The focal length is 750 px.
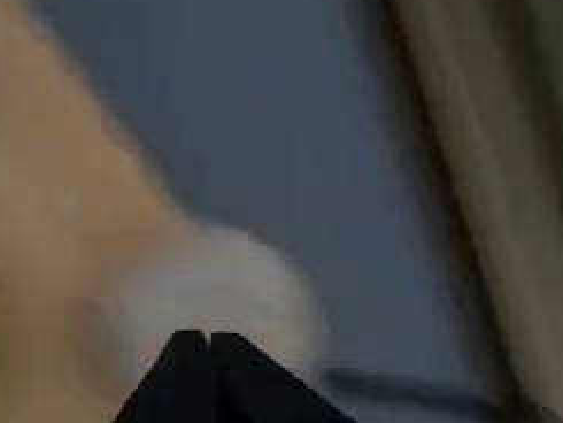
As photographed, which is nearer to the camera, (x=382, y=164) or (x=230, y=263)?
(x=230, y=263)

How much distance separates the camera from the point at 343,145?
414 mm

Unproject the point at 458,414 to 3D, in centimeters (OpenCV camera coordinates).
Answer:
(9.4, 11.1, 42.6)

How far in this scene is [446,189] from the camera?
0.44 meters

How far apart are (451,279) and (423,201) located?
46mm

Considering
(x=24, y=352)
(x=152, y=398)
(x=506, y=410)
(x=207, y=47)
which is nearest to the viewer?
(x=152, y=398)

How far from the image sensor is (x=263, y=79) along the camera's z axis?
1.298 feet

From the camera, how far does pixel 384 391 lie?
40.6 cm

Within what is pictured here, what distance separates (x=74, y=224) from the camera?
0.29 metres

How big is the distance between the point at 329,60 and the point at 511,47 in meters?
1.26

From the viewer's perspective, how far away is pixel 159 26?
0.37m

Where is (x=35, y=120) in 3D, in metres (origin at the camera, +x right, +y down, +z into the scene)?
(-0.099, -0.037, 0.292)

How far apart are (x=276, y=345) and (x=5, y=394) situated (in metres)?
0.11

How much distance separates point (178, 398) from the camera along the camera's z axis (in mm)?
80

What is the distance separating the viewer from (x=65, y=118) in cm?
29.8

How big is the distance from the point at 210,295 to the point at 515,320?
0.735 ft

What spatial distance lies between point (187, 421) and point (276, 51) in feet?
1.13

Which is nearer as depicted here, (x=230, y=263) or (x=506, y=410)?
(x=230, y=263)

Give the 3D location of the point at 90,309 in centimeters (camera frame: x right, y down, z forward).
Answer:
(-7.7, 3.9, 29.3)

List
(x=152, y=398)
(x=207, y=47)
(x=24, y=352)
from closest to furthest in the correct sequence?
(x=152, y=398) < (x=24, y=352) < (x=207, y=47)

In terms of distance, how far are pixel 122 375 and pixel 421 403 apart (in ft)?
0.61

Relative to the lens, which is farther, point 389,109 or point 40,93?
point 389,109

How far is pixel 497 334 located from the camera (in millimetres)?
436
